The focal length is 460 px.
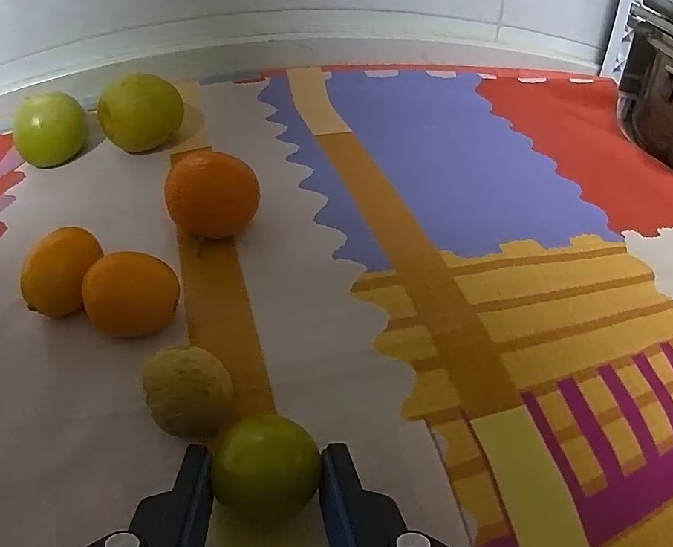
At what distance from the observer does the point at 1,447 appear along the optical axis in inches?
4.63

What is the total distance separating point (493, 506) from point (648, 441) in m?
0.08

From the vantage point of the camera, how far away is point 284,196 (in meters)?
0.23

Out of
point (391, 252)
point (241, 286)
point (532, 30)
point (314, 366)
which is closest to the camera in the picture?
point (314, 366)

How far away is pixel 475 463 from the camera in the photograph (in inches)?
5.31

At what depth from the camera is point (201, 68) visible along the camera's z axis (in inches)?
11.35

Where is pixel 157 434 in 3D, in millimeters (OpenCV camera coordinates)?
(-56, 51, 132)

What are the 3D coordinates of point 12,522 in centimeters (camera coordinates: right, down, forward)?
(-10.0, 7.6, 10.1)

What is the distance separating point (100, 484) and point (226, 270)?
0.10 metres

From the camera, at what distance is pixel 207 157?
181mm

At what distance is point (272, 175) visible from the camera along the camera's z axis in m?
0.24

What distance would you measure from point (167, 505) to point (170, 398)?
44 millimetres

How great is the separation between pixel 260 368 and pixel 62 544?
0.09 meters

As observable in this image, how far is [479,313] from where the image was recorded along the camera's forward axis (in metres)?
0.18

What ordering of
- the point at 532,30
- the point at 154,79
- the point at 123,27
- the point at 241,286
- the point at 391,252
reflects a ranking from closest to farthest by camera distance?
1. the point at 241,286
2. the point at 391,252
3. the point at 154,79
4. the point at 123,27
5. the point at 532,30

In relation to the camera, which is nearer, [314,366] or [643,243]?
[314,366]

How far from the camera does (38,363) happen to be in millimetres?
144

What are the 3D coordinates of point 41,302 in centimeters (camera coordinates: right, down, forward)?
(-11.1, 0.8, 14.8)

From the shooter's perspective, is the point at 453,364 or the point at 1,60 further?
the point at 1,60

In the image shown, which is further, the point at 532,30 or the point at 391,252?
the point at 532,30

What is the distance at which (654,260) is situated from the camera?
8.95 inches

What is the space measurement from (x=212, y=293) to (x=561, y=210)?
0.653ft

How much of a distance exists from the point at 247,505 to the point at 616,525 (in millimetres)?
126
